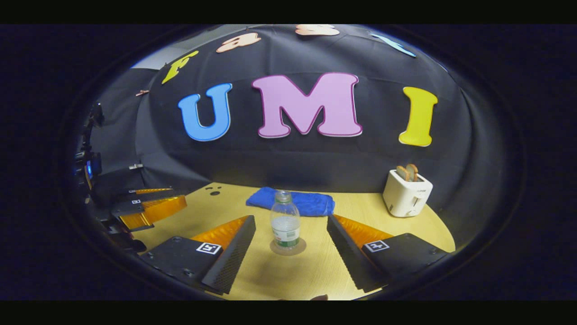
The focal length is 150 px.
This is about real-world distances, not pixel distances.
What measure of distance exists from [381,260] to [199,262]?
102mm

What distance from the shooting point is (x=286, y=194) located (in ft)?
1.02

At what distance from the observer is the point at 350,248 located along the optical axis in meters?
0.09

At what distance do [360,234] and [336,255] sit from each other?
32.6cm

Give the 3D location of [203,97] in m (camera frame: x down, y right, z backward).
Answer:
(-0.474, -0.431, -0.588)

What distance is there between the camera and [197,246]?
7.4 cm

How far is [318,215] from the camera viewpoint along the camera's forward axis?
0.53 m

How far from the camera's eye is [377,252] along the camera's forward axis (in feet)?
0.22

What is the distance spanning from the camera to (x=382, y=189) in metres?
0.67

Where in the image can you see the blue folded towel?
[297,200]

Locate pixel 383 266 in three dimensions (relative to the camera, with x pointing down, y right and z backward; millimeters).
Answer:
(55, 53, -51)

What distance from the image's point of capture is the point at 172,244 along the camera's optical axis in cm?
6.7

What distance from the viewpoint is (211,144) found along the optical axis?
70.4 centimetres

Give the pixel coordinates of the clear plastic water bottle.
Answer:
(285, 223)

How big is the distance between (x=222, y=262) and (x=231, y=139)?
2.408ft
